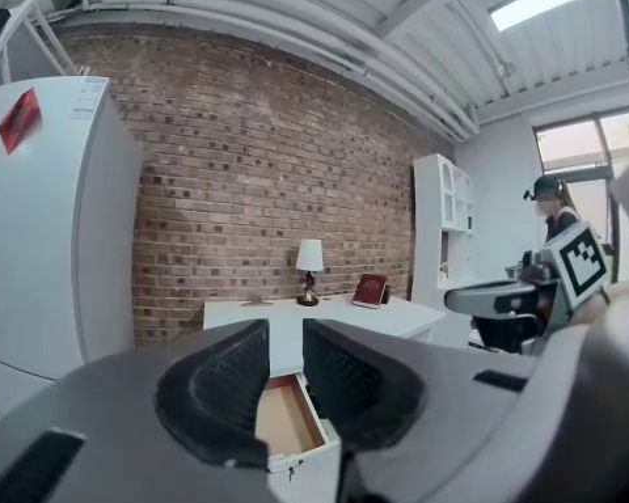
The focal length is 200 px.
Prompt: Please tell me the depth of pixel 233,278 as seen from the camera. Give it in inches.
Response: Somewhere near 41.0in.

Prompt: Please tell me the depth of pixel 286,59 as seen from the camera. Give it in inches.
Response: Somewhere near 40.6in.

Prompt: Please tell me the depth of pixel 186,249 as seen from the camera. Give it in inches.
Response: Somewhere near 35.1in.

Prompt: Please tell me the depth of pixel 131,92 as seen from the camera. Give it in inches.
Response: Somewhere near 22.6in.

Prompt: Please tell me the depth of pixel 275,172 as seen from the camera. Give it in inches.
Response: Somewhere near 43.3in.

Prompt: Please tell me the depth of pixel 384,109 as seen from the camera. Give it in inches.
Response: Somewhere near 62.5in.

